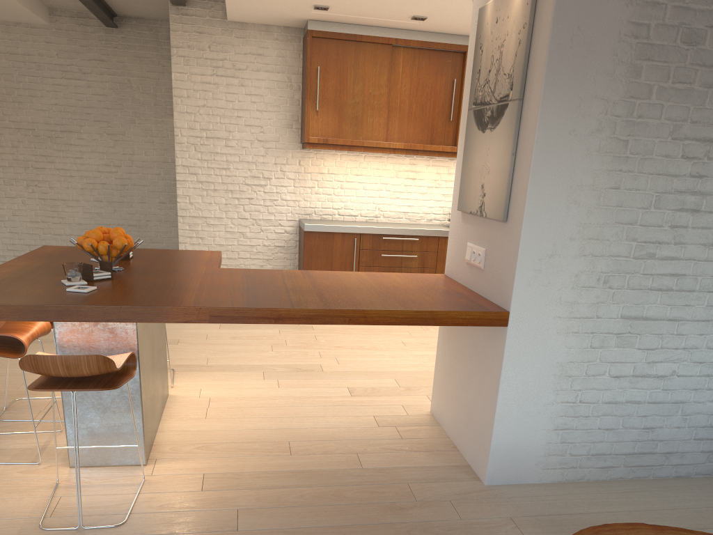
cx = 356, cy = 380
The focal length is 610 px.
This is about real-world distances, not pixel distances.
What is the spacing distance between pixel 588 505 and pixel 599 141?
5.57 ft

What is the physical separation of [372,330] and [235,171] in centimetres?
239

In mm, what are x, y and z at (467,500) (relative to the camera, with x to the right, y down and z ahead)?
(547, 590, 2990)

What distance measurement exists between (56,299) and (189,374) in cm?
195

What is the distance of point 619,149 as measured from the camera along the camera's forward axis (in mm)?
2665

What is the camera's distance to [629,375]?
3.07 meters

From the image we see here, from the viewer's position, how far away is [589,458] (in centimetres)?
320

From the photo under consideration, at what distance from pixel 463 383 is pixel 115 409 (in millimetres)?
1855

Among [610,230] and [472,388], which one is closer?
[610,230]

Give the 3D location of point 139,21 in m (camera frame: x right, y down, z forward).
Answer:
(-2.60, -4.30, 7.27)

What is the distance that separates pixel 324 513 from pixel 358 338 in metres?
3.02

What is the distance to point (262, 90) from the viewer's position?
6357mm

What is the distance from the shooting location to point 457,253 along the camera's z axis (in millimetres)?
3522

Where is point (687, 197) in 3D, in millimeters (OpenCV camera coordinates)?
(1525, -844, 2796)

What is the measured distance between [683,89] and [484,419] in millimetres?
1716

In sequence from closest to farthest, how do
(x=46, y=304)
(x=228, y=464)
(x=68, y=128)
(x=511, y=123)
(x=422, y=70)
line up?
(x=46, y=304) < (x=511, y=123) < (x=228, y=464) < (x=422, y=70) < (x=68, y=128)

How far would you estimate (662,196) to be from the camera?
277cm

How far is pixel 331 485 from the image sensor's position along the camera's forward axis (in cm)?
305

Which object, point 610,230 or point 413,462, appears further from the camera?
point 413,462

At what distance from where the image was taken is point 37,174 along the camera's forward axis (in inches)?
301

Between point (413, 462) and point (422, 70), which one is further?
point (422, 70)

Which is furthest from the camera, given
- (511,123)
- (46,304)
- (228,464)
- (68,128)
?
(68,128)

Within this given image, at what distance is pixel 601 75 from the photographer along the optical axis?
2.54 meters
